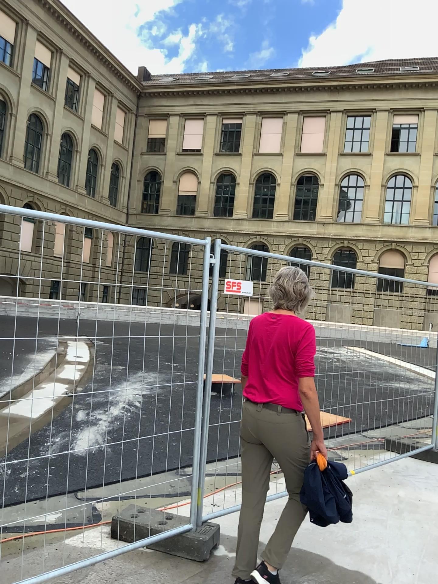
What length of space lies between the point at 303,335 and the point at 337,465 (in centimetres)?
72

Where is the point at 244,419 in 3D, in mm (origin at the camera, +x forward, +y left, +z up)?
(2637, -131, -703)

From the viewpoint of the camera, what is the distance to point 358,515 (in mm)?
3777

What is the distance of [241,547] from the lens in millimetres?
2572

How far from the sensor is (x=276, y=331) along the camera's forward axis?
257 cm

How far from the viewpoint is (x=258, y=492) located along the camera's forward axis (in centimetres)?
269

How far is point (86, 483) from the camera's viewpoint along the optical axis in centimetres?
380

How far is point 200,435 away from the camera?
3.07 metres

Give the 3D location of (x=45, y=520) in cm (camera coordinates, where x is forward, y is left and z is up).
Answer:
(328, 118, -155)

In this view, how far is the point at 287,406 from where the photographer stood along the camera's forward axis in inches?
99.7

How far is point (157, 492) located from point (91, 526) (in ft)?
2.42

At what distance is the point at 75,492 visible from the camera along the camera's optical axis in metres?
3.75

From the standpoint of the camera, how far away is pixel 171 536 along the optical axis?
300cm

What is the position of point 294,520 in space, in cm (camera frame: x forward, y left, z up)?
(265, -41, -125)
